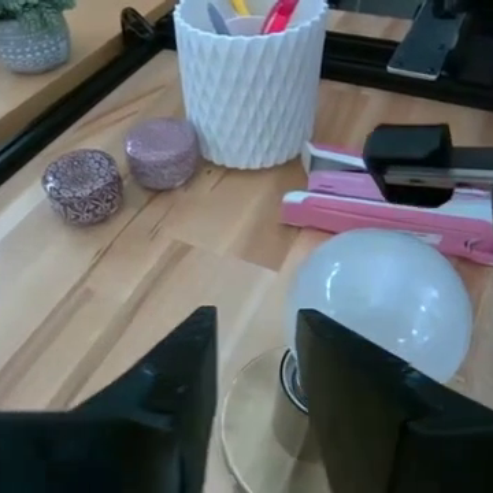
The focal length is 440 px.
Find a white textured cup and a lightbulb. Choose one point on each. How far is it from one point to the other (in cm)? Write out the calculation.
White textured cup: at (248, 74), depth ≈ 32.6 cm
Lightbulb: at (377, 280), depth ≈ 13.3 cm
Difference across the image ≈ 14.0 cm
Depth difference = 32.6 - 13.3 = 19.3 cm
Straight-line distance = √(difference across the image² + depth difference²) = √(14.0² + 19.3²) = 23.8 cm
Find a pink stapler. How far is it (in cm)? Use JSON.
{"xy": [340, 206], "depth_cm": 32.9}
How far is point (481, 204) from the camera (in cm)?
30.8
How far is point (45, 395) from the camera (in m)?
0.276
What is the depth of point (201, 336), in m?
0.087
